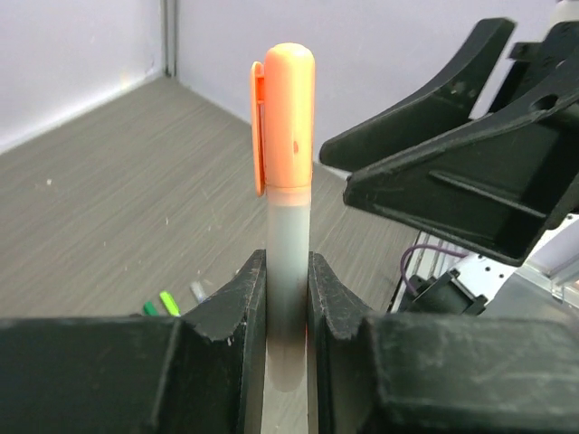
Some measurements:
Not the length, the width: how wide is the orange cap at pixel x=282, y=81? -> Approx. 1.8 cm
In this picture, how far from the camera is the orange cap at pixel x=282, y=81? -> Approx. 9.5 cm
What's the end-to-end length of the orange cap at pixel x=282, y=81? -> Approx. 3.9 cm
